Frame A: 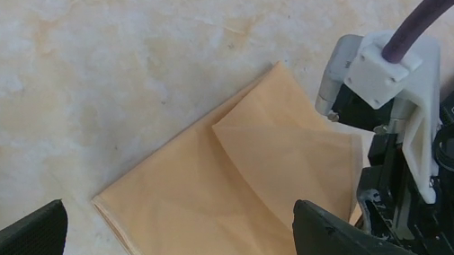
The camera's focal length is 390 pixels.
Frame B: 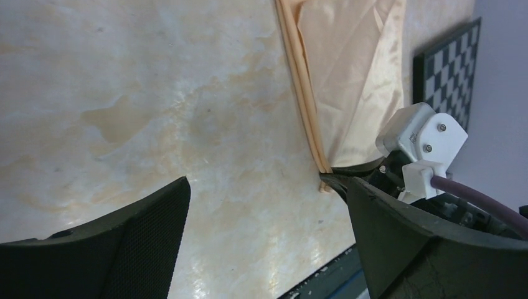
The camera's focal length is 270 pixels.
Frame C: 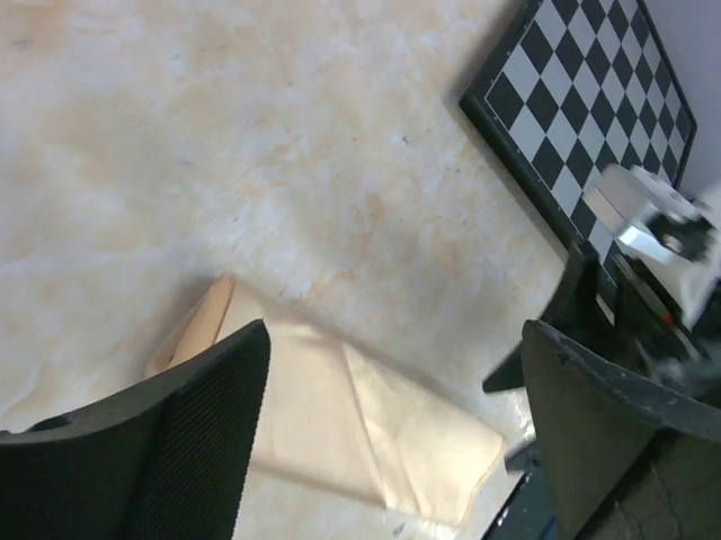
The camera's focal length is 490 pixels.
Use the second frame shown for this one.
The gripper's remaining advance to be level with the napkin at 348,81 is 21.2 cm.
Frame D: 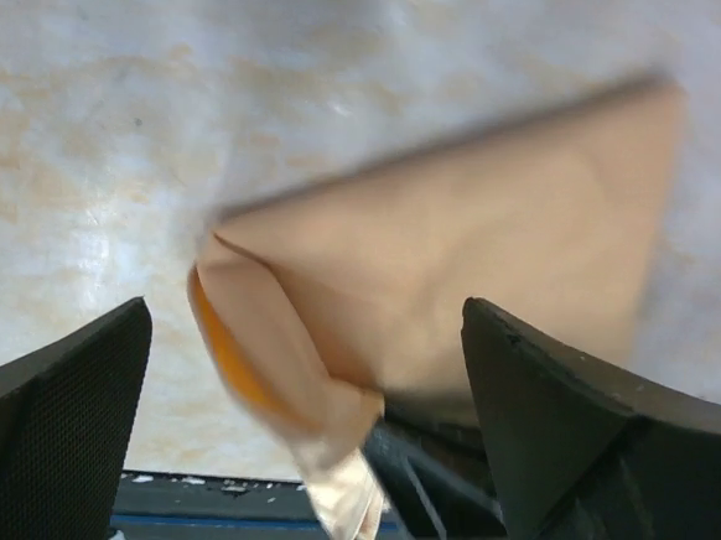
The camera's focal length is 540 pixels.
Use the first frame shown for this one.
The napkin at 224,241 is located 22.6 cm from the end effector's fingertips.
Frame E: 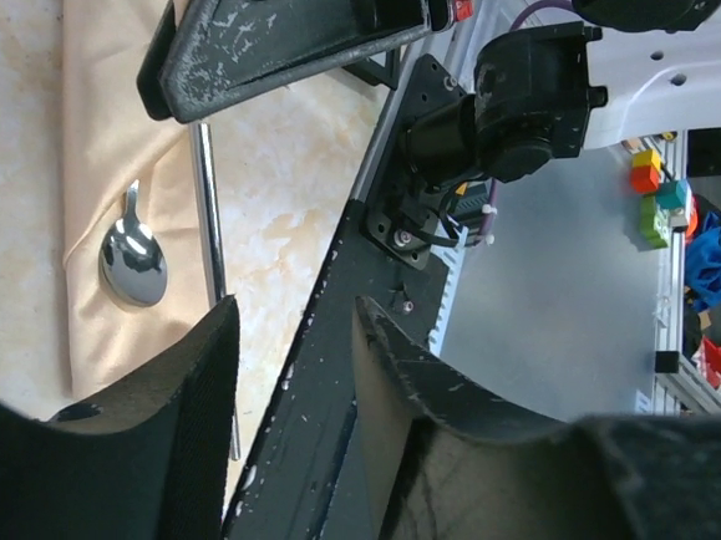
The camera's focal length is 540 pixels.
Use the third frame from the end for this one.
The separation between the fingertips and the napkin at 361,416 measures 19.6 cm.
